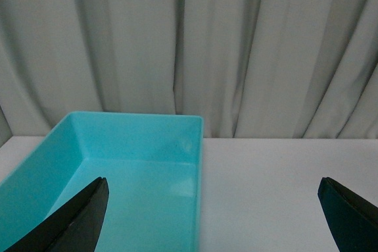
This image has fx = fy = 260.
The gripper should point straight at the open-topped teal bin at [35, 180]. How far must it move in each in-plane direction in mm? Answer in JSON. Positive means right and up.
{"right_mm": -223, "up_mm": -186}
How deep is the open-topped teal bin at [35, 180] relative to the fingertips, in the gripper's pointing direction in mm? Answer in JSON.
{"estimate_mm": 205}
